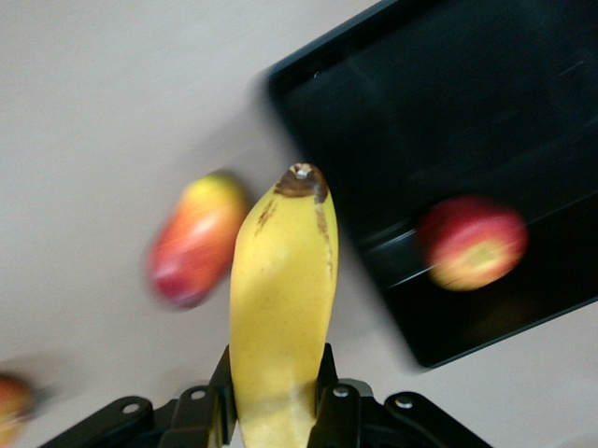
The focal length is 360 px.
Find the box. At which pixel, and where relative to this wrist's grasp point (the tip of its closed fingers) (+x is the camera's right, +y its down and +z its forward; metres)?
[438, 141], offset (0.123, -0.134, 0.134)

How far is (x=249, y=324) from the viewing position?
4.76 inches

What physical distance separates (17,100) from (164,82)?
4.43 inches

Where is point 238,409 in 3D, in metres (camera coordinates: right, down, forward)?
(-0.024, 0.067, 0.134)

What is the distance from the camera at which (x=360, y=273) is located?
35.3 cm

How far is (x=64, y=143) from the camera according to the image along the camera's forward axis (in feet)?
0.939

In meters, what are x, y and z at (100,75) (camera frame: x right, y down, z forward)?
(-0.150, -0.114, 0.266)

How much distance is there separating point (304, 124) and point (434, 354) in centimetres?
20.8

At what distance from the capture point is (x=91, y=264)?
33.3 cm

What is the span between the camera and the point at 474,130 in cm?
29.6

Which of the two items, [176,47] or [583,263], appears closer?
[176,47]

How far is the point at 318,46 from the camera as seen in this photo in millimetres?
191

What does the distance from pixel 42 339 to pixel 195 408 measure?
13.89 inches

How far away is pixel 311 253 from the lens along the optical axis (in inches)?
4.67

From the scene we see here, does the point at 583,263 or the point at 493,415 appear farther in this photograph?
the point at 493,415

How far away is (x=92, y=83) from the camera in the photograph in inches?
10.57

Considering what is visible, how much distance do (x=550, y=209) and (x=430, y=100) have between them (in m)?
0.160

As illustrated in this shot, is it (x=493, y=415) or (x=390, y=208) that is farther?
(x=493, y=415)

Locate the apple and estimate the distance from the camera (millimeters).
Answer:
(473,243), 272 millimeters
